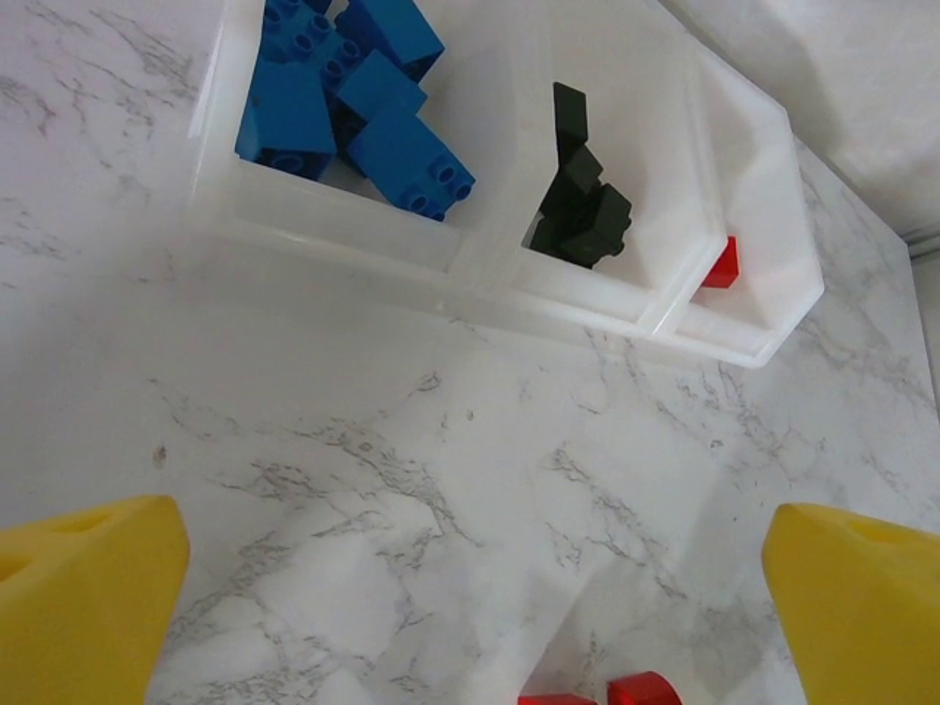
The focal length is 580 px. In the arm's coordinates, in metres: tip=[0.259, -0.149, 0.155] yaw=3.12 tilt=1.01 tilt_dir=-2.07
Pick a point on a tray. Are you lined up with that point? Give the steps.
Tray: at (442, 270)
Spot straight below the gripper: (237, 536)
Gap right in the picture ≈ 0.061 m
Gap up in the picture ≈ 0.110 m
Picture right, in the arm's axes = (cos(yaw), sin(yaw)) = (cos(3.12), sin(3.12)) = (-1.000, 0.022)
Picture up, in the arm's axes = (-sin(yaw), cos(yaw)) = (-0.022, -1.000)
Move = gap right × picture right + gap up × picture up = 0.061 × (-1.000, 0.022) + 0.110 × (-0.022, -1.000) = (-0.063, -0.109) m
Goal = tip + move = (0.259, -0.149) + (-0.063, -0.109) = (0.196, -0.258) m
Length of the move = √((-0.063)² + (-0.109)²) = 0.126 m
Lined up (within 0.02 m)? 0.126 ≥ 0.02, so no
